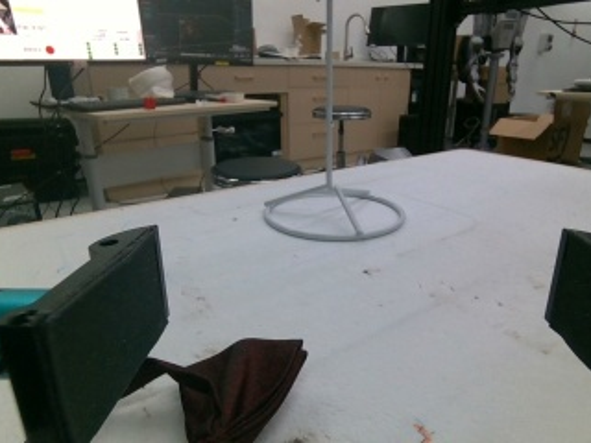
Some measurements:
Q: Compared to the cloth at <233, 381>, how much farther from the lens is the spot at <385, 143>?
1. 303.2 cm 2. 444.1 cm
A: 1.
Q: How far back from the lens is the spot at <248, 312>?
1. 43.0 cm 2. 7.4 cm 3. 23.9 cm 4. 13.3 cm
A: 3.
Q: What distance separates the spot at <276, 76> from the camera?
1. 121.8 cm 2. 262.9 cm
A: 2.
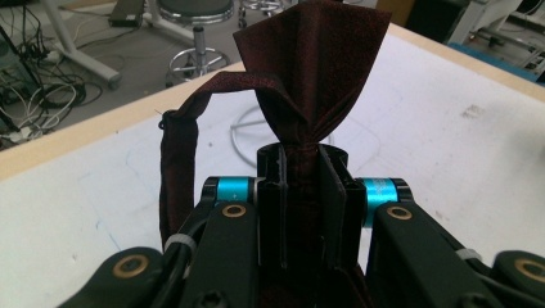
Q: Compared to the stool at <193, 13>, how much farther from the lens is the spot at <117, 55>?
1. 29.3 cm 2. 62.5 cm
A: 2.
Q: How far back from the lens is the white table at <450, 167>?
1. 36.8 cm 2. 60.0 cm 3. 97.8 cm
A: 1.
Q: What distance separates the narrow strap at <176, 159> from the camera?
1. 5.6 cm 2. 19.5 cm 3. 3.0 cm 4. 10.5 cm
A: 4.
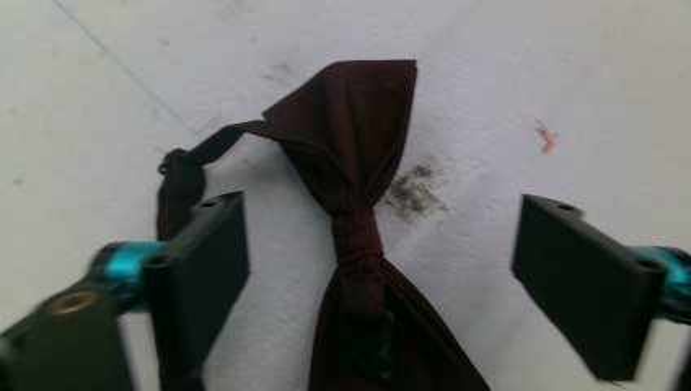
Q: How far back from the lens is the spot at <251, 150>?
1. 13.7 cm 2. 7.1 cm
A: 1.
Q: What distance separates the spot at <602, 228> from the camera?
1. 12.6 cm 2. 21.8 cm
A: 1.
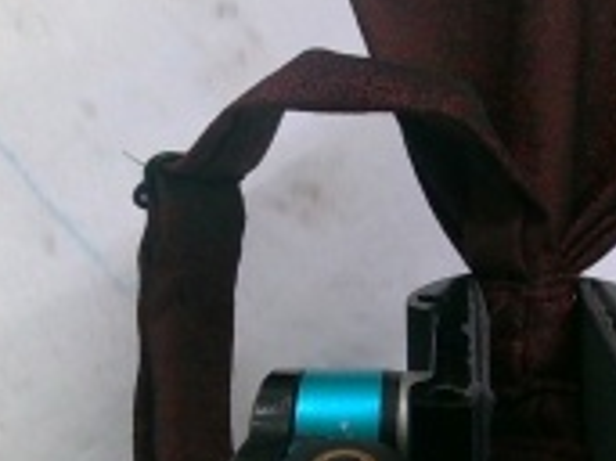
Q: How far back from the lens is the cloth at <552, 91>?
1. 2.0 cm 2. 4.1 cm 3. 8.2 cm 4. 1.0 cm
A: 3.
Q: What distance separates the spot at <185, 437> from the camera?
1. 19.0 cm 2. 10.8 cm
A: 2.
